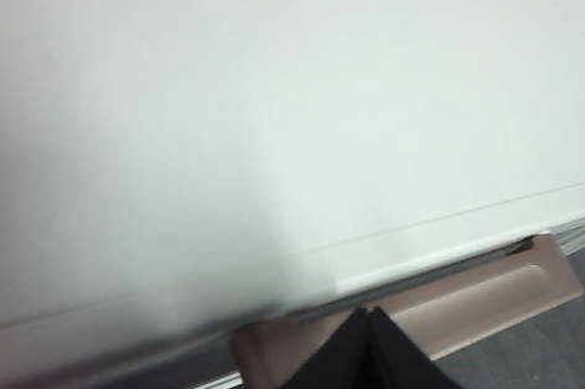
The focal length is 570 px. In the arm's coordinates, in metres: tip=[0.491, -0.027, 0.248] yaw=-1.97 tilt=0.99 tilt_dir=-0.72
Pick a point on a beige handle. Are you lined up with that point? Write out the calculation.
Beige handle: at (449, 312)
Going straight down, the gripper lands at: (334, 375)
Gap right in the picture ≈ 0.045 m
Gap up in the picture ≈ 0.031 m
Picture right, in the arm's axes = (cos(yaw), sin(yaw)) = (cos(-1.97), sin(-1.97)) = (-0.389, -0.921)
Picture up, in the arm's axes = (-sin(yaw), cos(yaw)) = (0.921, -0.389)
Move = gap right × picture right + gap up × picture up = 0.045 × (-0.389, -0.921) + 0.031 × (0.921, -0.389) = (0.011, -0.054) m
New position = tip + move = (0.491, -0.027) + (0.011, -0.054) = (0.502, -0.081) m
Distance to move = √(0.011² + (-0.054)²) = 0.055 m
Lined up (within 0.02 m)? 0.055 ≥ 0.02, so no
